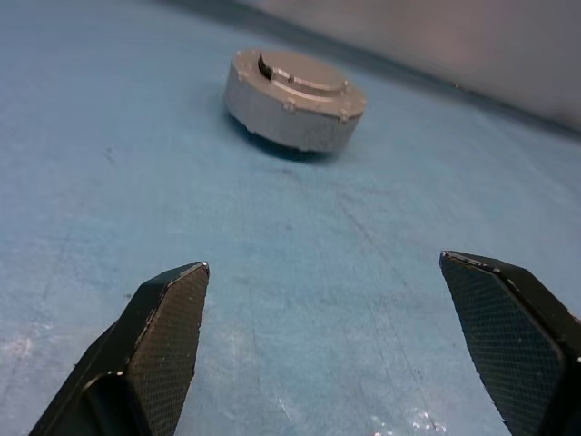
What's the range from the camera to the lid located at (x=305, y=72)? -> 22.5 centimetres
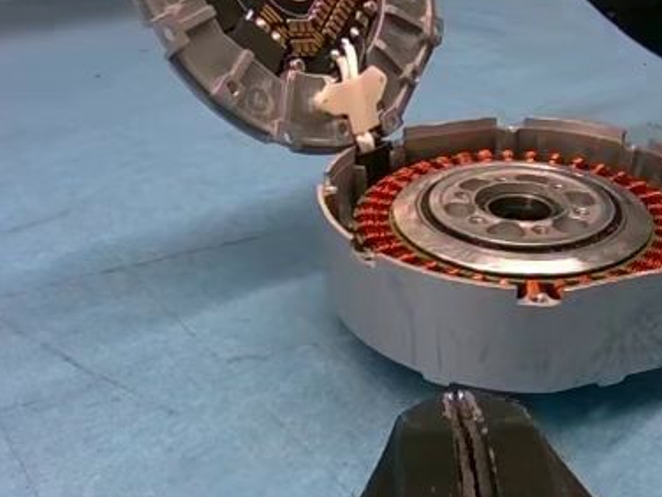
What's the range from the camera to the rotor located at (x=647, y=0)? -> 17.9 centimetres
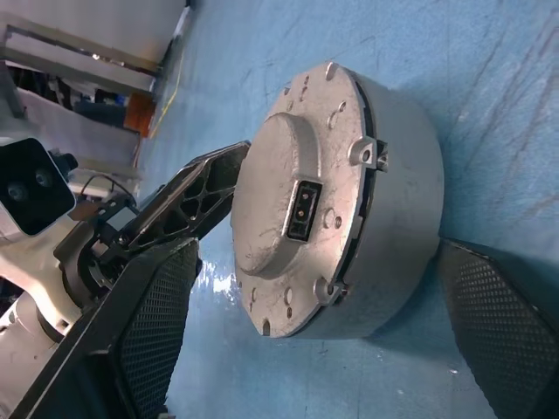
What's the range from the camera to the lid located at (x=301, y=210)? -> 9.3 centimetres
